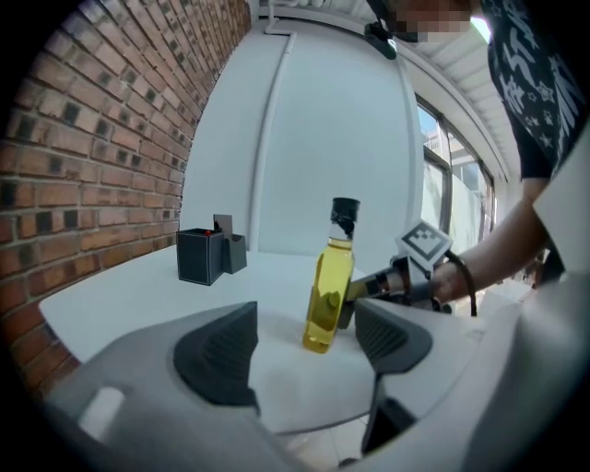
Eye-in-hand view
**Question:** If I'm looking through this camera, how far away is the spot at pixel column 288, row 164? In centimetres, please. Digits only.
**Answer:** 60.2

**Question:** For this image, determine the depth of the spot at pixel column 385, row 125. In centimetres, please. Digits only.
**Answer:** 62.7

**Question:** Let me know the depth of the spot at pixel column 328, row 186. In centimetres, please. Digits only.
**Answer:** 63.8

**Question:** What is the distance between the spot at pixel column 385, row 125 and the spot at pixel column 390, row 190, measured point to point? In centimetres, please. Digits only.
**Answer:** 41.1

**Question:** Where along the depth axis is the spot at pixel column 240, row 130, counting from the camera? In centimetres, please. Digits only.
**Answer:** 54.2

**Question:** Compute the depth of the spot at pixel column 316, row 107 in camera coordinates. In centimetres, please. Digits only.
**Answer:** 57.4

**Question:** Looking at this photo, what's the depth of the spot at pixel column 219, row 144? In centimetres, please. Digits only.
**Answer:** 54.0

